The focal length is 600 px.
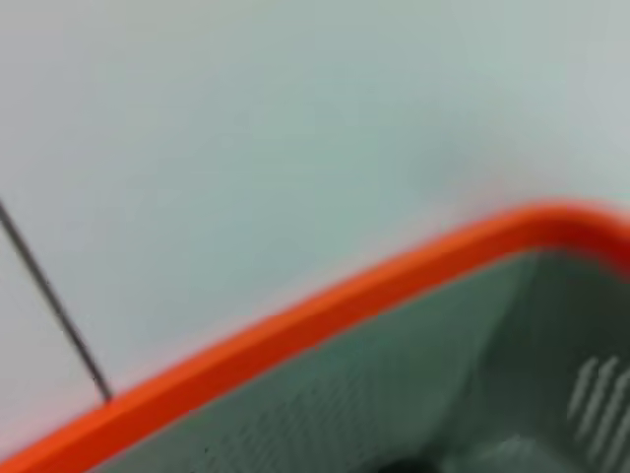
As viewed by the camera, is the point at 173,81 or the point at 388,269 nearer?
the point at 173,81

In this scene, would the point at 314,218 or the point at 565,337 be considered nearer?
the point at 314,218

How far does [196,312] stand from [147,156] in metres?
0.07

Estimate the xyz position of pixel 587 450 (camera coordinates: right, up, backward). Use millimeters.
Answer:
(175, -132, -379)

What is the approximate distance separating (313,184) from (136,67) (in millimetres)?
85

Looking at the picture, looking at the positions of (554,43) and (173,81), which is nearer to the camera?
(173,81)

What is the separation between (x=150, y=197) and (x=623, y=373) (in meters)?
0.27

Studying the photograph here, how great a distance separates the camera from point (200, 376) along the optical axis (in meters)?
0.26

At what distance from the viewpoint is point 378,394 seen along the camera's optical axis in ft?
1.08

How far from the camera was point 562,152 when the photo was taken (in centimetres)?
30.9

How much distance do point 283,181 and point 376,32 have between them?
6.5 centimetres

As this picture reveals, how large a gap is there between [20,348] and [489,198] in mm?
219

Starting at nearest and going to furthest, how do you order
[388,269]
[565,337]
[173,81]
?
[173,81]
[388,269]
[565,337]

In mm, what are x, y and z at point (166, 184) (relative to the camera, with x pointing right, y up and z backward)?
(-50, 20, -213)

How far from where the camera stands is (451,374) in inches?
13.84

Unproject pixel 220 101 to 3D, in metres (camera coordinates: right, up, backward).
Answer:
(-0.030, 0.048, -0.205)

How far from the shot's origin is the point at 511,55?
255mm

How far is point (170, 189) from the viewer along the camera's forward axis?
8.46 inches

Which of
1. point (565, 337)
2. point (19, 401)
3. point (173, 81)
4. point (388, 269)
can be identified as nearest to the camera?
point (173, 81)

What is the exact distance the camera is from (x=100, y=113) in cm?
19.0

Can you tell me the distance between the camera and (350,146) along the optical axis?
0.24 meters

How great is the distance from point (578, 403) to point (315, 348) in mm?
186

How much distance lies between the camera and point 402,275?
0.922 feet
